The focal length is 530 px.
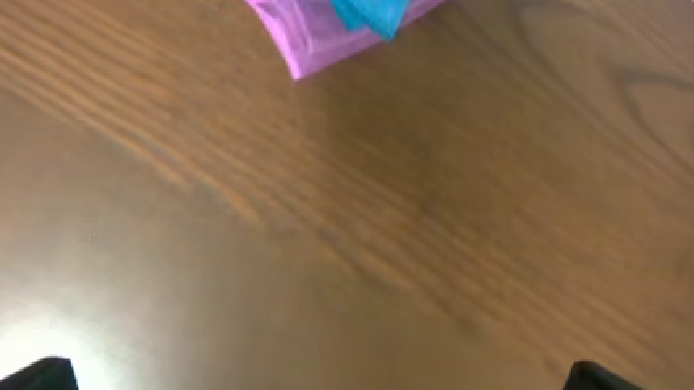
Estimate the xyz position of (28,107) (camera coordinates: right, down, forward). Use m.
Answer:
(-0.209, -0.057, 0.331)

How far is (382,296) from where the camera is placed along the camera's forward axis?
39.0cm

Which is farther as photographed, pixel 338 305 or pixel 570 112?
pixel 570 112

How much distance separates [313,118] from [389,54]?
79 millimetres

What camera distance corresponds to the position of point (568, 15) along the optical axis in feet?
1.472

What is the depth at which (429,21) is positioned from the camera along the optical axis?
413mm

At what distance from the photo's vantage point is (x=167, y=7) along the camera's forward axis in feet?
1.177

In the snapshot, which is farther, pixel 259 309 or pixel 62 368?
pixel 259 309

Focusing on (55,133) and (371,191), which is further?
(371,191)

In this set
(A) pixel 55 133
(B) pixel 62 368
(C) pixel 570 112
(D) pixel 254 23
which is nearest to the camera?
(B) pixel 62 368

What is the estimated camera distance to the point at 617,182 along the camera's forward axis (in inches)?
17.81

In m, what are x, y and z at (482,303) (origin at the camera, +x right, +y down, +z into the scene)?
(0.104, 0.084, 0.412)

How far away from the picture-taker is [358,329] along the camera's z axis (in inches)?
15.11

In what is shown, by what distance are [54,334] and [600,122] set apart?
0.447 metres

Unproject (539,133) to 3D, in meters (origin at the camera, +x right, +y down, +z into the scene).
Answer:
(0.154, -0.049, 0.434)

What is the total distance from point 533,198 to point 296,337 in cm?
21.6

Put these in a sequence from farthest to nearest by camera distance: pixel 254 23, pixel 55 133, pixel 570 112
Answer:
1. pixel 570 112
2. pixel 254 23
3. pixel 55 133

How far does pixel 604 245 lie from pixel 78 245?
0.404 meters

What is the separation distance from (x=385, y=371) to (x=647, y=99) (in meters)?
0.322

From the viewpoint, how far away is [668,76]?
47.4cm

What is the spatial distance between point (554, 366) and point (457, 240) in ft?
0.430

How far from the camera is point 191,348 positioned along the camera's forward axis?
35.1 centimetres

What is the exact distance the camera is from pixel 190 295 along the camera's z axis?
352 millimetres
